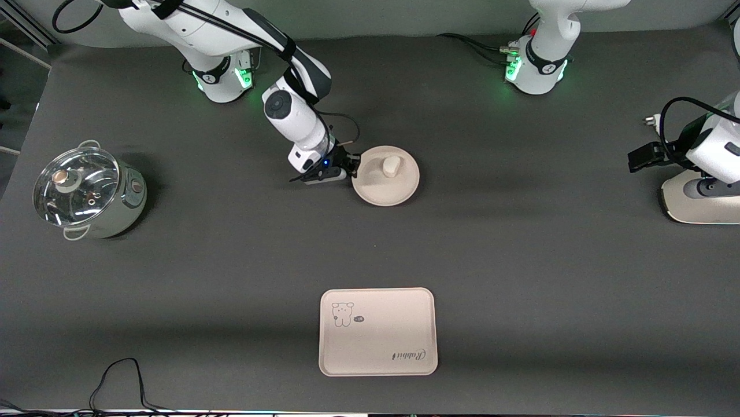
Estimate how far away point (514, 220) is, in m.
1.08
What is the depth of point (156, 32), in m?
0.98
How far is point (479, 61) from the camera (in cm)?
127.9
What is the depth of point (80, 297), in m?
1.06
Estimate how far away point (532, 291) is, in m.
1.01
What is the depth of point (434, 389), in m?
0.94
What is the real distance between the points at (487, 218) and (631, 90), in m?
0.67
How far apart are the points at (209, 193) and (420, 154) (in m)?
0.66
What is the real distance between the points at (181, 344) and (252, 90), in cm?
81.8
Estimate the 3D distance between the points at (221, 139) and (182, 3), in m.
0.61
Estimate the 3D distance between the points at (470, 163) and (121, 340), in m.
1.10
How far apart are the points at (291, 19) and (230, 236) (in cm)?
75.8
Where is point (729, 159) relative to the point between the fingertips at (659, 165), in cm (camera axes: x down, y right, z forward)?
1.5, -6.6, -20.3
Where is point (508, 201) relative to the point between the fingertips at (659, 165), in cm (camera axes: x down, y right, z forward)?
5.6, -12.0, 41.9
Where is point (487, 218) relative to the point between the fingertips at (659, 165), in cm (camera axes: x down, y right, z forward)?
10.6, -18.7, 40.4
